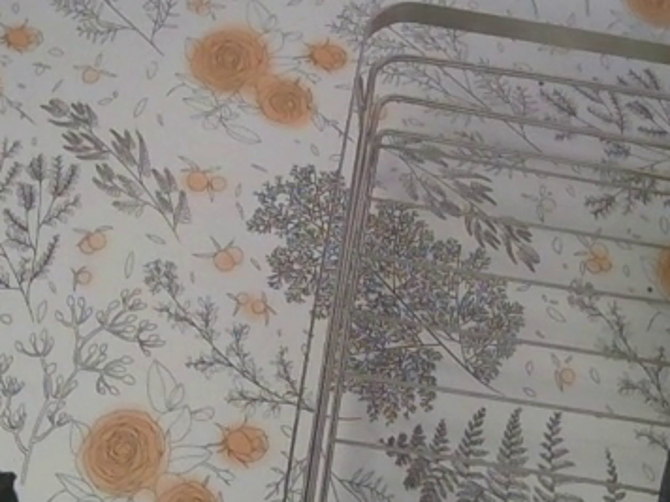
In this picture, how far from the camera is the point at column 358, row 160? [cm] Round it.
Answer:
43cm
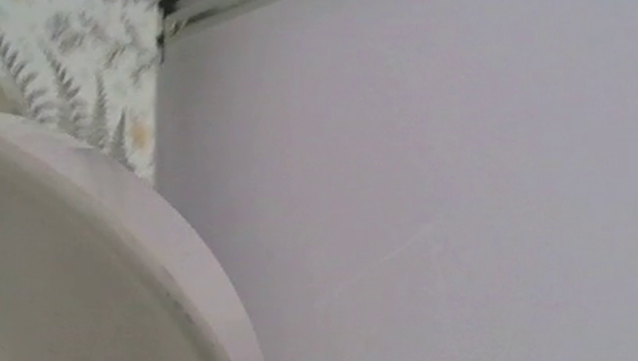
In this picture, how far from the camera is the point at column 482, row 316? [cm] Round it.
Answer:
36cm
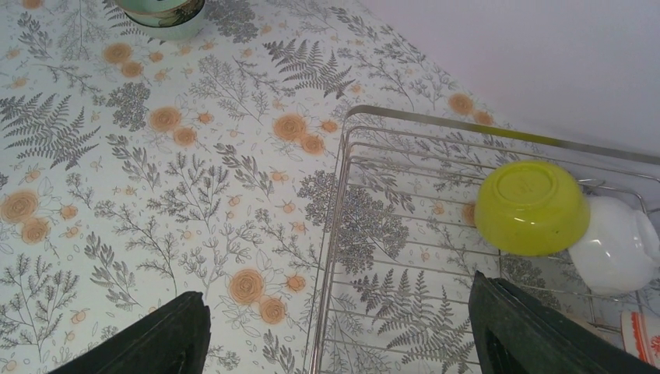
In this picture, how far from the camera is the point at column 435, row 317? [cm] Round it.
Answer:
39cm
